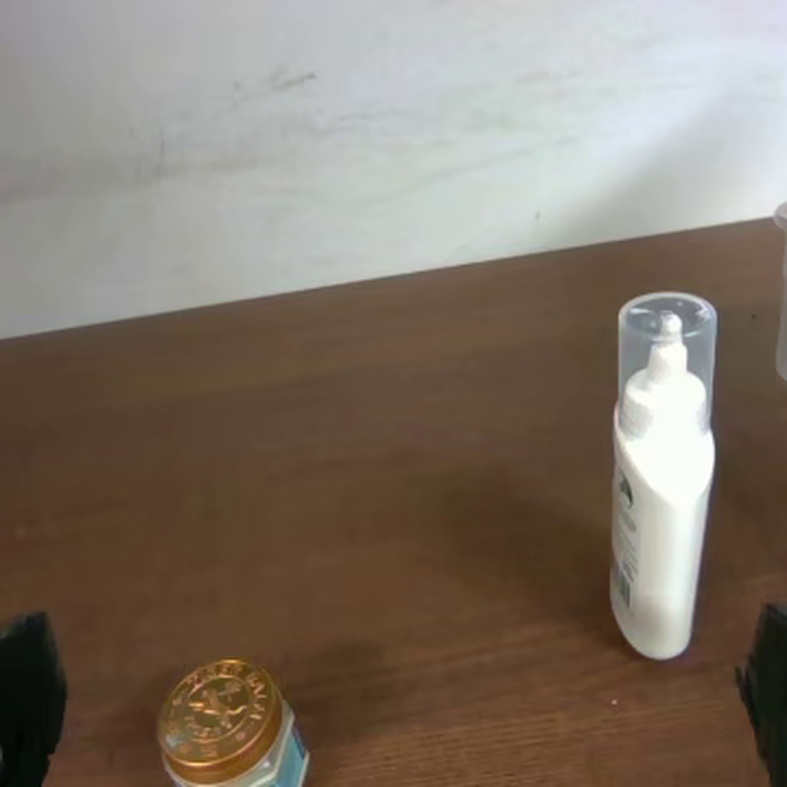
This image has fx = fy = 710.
Question: Can you estimate how wide the white bottle near <663, 444> actually is, in centimetres?
Answer: 2.9

Question: From where this photo was taken, how far away is the white bottle near <663, 444>, in centimetres?
Answer: 22.5

Question: Tell me how far into the scene the jar near <226, 731> sits, measured from the camera. (Unit: centimetres)
Answer: 21.8

